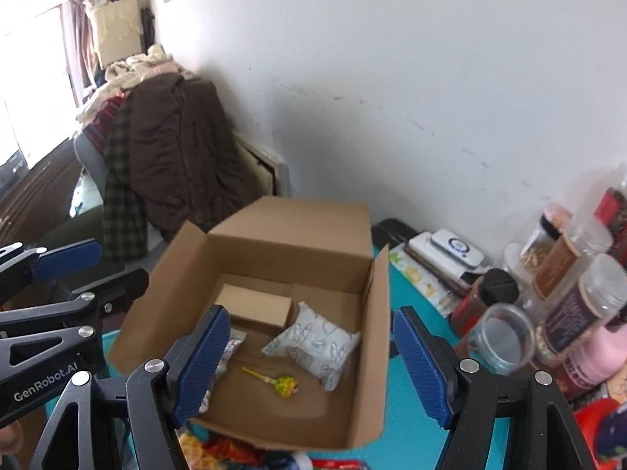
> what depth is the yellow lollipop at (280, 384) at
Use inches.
Estimated at 11.4 in.
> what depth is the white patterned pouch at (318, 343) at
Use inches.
Estimated at 11.9 in.
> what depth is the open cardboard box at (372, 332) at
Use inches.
Estimated at 10.6 in.
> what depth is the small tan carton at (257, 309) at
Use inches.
Estimated at 13.5 in.
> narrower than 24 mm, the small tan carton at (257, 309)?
nope
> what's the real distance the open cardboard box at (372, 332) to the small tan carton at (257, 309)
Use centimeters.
roughly 15.2 cm
